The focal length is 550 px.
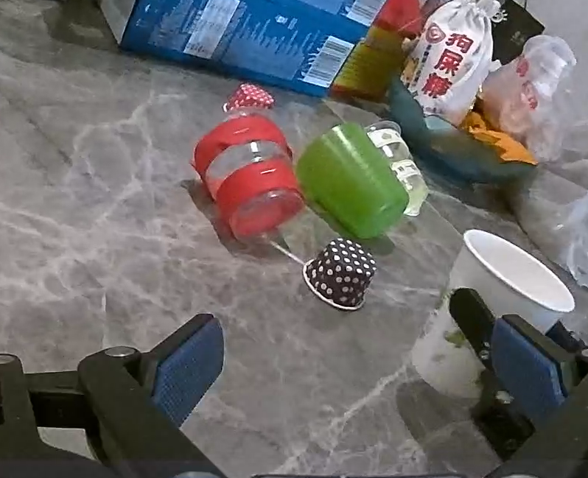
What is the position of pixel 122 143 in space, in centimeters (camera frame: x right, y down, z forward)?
(-13.3, -7.2, 40.5)

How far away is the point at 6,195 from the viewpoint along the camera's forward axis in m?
0.296

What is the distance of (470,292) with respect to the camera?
0.272m

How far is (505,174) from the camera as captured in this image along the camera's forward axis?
26.85 inches

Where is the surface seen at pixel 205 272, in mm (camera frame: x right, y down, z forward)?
(-55, 21, 339)

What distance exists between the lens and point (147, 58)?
1.805ft

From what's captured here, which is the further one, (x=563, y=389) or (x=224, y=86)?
(x=224, y=86)

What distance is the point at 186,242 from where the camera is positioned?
1.158ft

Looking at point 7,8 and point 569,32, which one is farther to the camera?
point 569,32

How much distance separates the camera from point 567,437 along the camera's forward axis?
69mm

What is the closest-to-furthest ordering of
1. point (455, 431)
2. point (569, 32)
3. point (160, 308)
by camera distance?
point (160, 308), point (455, 431), point (569, 32)

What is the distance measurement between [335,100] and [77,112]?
0.433m

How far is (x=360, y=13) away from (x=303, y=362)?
19.90 inches

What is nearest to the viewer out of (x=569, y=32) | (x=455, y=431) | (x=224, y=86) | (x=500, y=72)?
(x=455, y=431)

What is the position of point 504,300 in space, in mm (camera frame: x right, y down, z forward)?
(106, 32, 263)

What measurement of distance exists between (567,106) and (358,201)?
425 millimetres

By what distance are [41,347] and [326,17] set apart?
0.541 meters

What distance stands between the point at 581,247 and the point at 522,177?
0.136m

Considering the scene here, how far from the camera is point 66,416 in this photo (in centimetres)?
9.7

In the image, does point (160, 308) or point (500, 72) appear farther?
point (500, 72)

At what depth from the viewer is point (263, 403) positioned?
0.914 ft

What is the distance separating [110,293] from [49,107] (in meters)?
0.190

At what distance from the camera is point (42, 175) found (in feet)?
1.078
